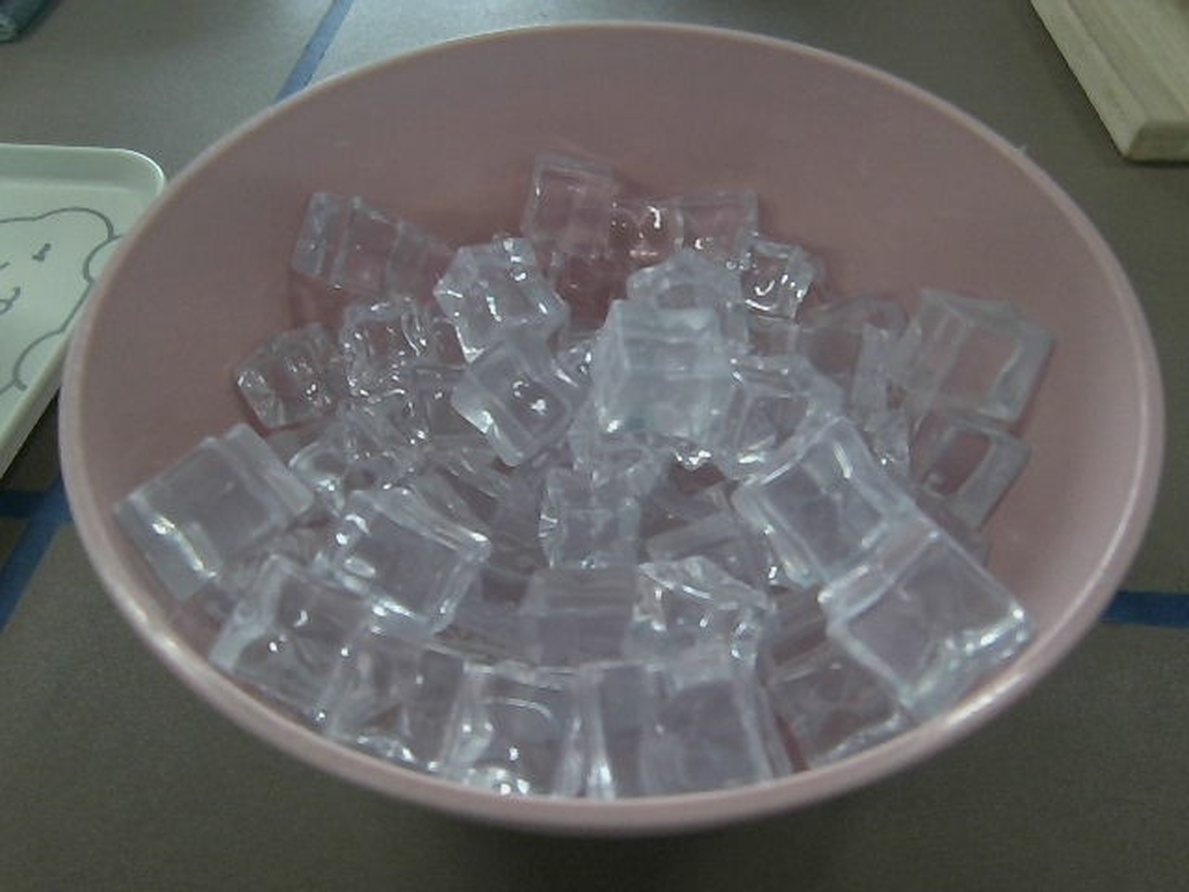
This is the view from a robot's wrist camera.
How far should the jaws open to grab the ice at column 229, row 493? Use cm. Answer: 2.0 centimeters
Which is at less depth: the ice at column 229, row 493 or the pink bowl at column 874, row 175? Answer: The ice is closest.
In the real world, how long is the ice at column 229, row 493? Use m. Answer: Roughly 0.029 meters at its longest.
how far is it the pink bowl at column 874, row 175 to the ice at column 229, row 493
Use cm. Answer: Around 16.0 centimeters, point to point.
